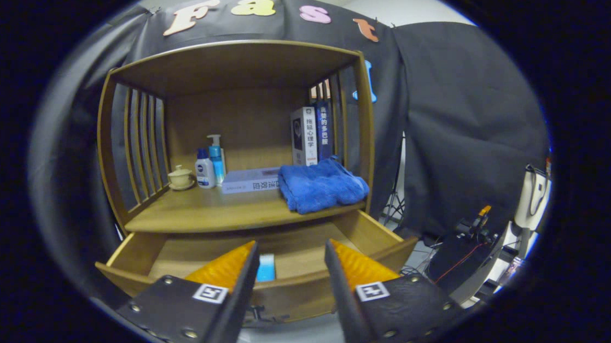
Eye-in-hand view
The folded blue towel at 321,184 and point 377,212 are thirty-eight inches apart.
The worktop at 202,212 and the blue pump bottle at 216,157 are nine inches apart.
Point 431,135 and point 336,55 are thirty-three inches apart.
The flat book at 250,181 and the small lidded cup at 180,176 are nine inches apart.
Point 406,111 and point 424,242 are thirty-nine inches apart.
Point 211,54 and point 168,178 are eighteen inches apart.
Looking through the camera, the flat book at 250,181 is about eighteen inches away.
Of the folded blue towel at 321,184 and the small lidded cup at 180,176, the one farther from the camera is the small lidded cup.
